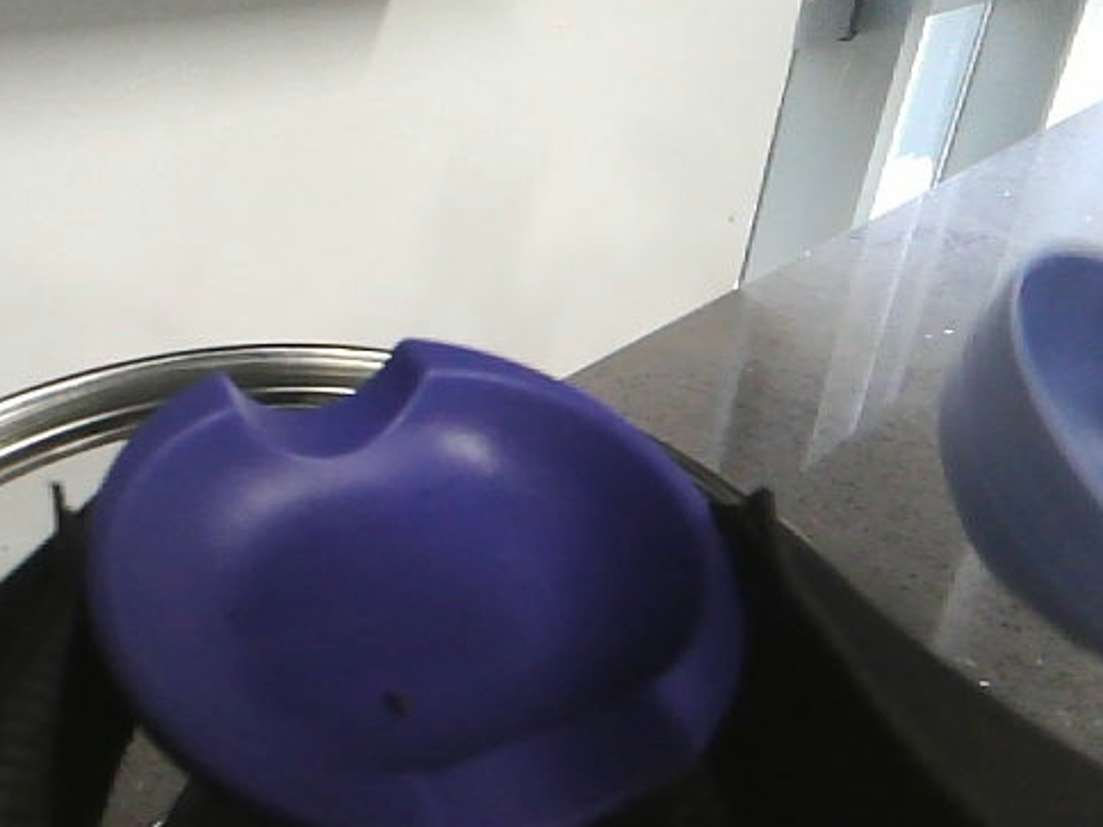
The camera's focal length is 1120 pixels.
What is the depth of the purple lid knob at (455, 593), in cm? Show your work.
Actual size ≈ 5.5 cm
Opposite edges: (111, 659), (720, 544)
Size in pixels = sqrt((720 - 111)^2 + (659 - 544)^2) = 620 px
Depth = focal length * actual size / size in pixels = 1120 * 5.5 / 620 = 9.9 cm
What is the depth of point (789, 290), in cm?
84.8
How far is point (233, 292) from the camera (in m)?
0.48
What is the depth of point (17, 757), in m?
0.08
